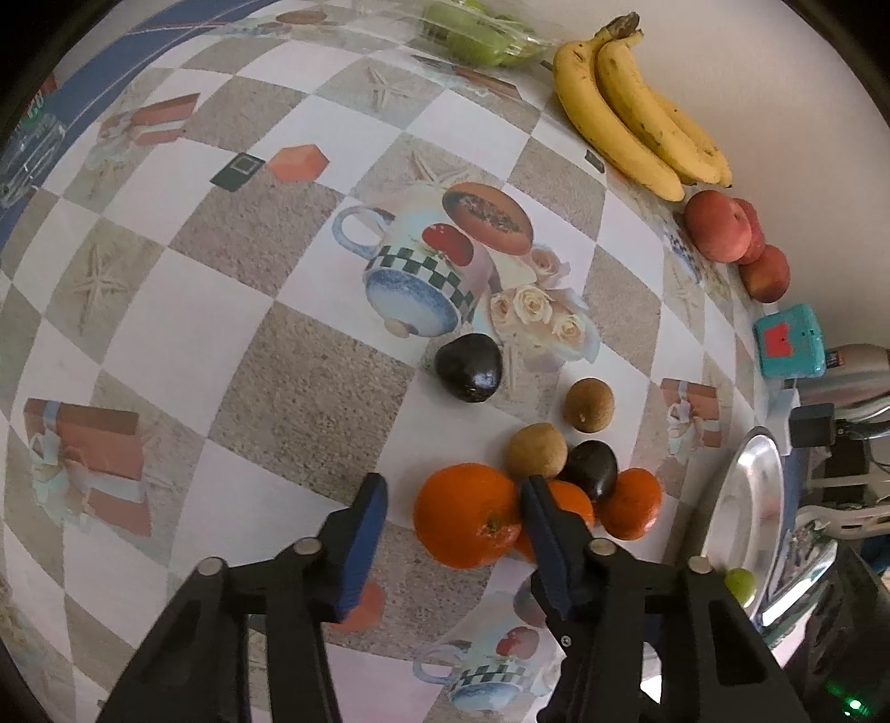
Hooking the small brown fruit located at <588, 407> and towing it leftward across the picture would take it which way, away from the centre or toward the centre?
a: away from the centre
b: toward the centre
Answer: b
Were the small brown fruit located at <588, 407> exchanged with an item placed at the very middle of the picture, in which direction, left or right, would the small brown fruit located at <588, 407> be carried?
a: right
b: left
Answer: b
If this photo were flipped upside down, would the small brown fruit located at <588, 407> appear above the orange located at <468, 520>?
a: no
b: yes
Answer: a
